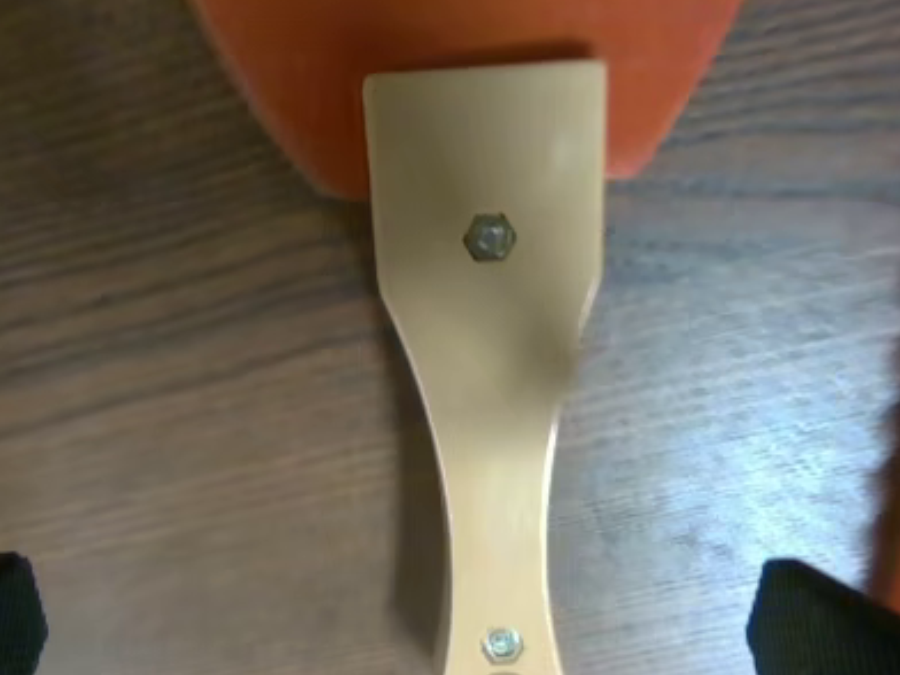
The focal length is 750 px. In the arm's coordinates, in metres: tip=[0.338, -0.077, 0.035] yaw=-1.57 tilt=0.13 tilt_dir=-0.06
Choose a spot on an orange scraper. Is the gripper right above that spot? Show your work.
Orange scraper: pixel (469, 47)
Where the gripper would land: (387, 431)
Offset right in the picture ≈ 0.012 m
Offset up in the picture ≈ 0.067 m
Picture right, in the arm's axes = (cos(yaw), sin(yaw)) = (cos(-1.57), sin(-1.57)) = (0.001, -1.000)
Picture up, in the arm's axes = (-sin(yaw), cos(yaw)) = (1.000, 0.001)
Move = offset right × picture right + offset up × picture up = 0.012 × (0.001, -1.000) + 0.067 × (1.000, 0.001) = (0.067, -0.012) m
New position = tip + move = (0.338, -0.077) + (0.067, -0.012) = (0.405, -0.089) m
Distance to move = √(0.067² + (-0.012)²) = 0.068 m
Lined up (within 0.02 m)? 0.068 ≥ 0.02, so no
